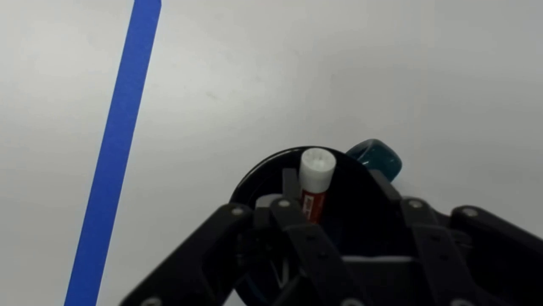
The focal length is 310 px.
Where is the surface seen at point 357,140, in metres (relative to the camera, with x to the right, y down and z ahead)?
(0.075, -0.013, 0.276)

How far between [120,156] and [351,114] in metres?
0.202

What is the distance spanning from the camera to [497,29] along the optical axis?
297 millimetres

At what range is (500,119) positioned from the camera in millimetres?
287

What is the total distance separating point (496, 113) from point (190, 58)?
0.927 feet

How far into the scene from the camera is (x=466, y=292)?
7.3 cm

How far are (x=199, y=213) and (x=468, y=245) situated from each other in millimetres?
198

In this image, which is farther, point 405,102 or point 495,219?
point 405,102

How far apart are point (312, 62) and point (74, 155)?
0.218 meters

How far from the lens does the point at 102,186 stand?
0.843 ft

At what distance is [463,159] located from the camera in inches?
11.04

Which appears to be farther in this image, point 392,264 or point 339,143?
point 339,143

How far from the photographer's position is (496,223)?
0.111m

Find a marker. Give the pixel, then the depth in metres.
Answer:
(317, 170), 0.161 metres

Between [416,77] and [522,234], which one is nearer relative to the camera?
[522,234]

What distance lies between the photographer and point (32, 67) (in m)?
0.263

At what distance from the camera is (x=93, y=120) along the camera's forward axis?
0.860 feet

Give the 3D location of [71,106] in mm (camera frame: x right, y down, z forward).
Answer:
(-169, -40, 262)
